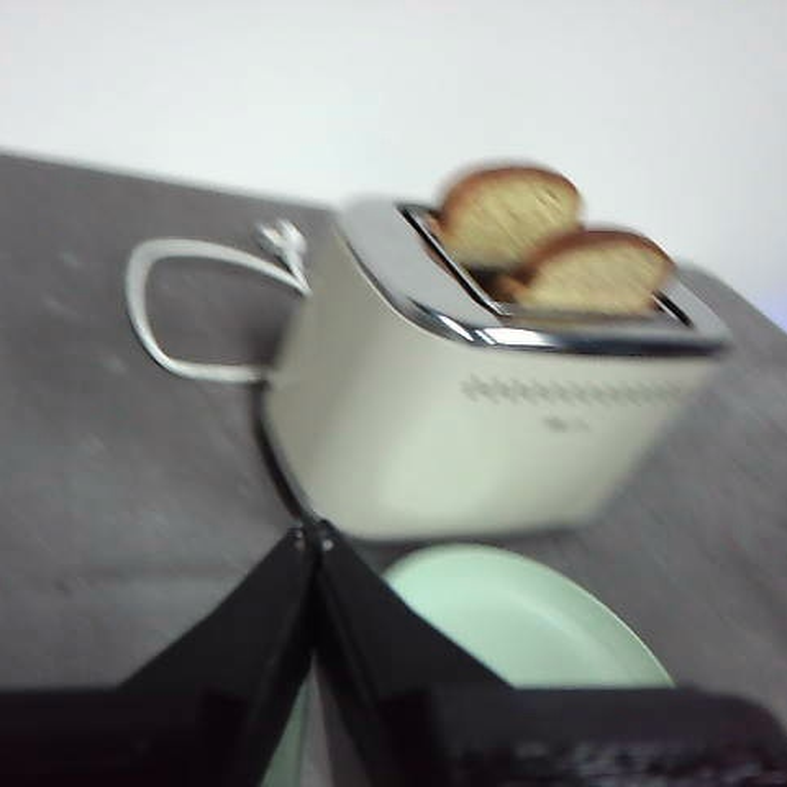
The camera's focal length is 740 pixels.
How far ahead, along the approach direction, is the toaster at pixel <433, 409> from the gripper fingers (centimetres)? 24.7 cm
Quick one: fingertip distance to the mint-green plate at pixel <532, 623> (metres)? 0.376 m
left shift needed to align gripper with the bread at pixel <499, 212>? no
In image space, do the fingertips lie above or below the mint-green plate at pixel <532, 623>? above
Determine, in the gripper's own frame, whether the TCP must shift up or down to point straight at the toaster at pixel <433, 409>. down
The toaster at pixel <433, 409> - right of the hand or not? yes
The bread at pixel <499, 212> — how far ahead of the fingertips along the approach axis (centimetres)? 34.2 cm
